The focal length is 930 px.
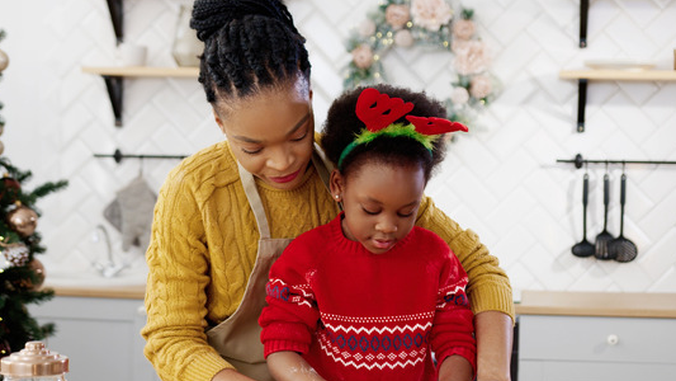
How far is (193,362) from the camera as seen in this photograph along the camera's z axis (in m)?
1.42

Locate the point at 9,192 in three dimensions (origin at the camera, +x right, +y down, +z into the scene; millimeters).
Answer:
(-839, 5, 2342)

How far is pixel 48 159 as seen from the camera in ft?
11.8

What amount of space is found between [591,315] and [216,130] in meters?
1.53

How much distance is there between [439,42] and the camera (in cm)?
337

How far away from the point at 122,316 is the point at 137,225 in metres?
0.56

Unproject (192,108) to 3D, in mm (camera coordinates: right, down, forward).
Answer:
(-560, -314, 3549)

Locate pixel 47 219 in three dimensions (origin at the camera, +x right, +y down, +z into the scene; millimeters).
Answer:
(-1145, 112, 3617)

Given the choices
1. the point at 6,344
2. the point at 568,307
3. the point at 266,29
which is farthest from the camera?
the point at 568,307

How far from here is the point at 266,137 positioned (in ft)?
4.53

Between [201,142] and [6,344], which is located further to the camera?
[201,142]

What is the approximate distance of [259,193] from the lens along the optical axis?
158 cm

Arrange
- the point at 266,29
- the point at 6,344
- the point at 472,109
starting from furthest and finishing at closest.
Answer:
the point at 472,109, the point at 6,344, the point at 266,29

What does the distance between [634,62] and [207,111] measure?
155 centimetres

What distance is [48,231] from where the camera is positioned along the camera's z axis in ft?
11.9

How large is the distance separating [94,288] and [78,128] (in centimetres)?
83

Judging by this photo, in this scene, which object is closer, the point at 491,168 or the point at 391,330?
the point at 391,330

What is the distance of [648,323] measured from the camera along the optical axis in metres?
2.88

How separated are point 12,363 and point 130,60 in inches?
98.8

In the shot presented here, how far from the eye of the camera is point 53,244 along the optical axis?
3.61m

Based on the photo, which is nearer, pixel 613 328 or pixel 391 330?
pixel 391 330

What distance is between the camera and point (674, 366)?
2874 mm

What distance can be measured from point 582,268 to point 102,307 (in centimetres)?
172
